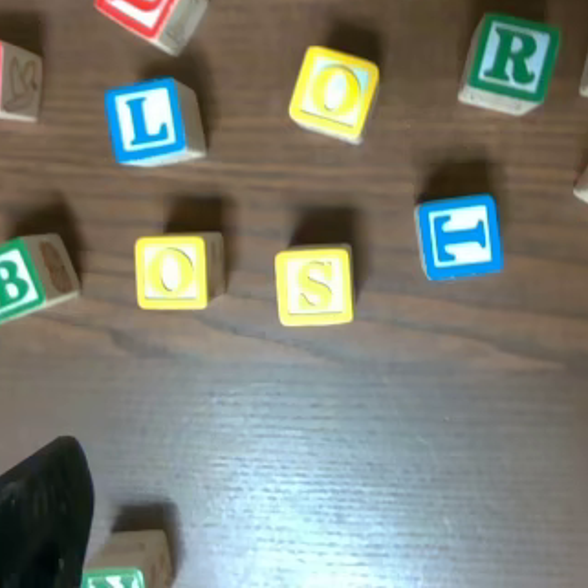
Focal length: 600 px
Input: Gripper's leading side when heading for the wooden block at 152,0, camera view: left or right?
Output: left
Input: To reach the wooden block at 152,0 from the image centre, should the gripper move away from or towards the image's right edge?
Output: away from
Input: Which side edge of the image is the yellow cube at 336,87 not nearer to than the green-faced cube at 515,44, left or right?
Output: right
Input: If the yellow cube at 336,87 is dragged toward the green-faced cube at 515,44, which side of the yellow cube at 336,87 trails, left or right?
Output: left
